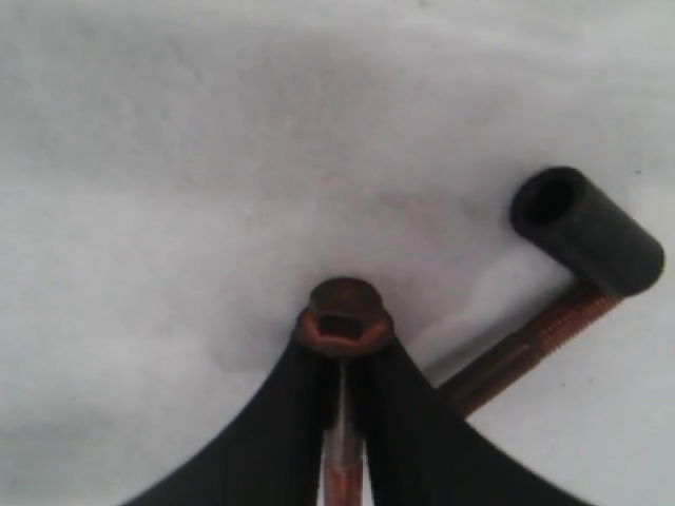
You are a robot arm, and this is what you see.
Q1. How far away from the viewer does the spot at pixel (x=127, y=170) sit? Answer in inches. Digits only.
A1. 3.5

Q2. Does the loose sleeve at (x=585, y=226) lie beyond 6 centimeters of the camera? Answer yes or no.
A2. Yes.

